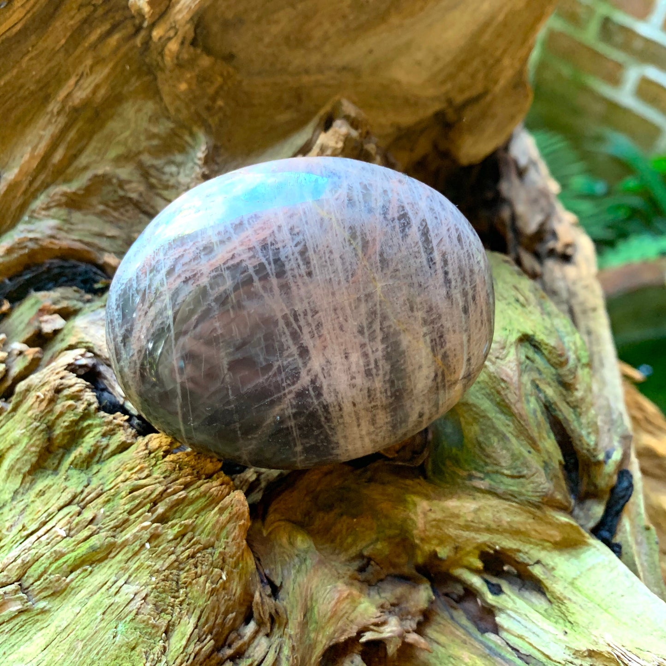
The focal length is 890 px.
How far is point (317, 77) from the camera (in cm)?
21.6
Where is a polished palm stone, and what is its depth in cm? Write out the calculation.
Location: (301, 311)
Edges: (109, 341), (490, 285)
Apparent span = √((490 − 109)² + (341 − 285)²) = 385 px
Actual span ≈ 6.8 cm
Distance from the camera = focal length × actual span ÷ apparent span = 890 × 6.8 ÷ 385 = 15.7 cm
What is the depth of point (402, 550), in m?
0.182
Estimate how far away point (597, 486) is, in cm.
20.0
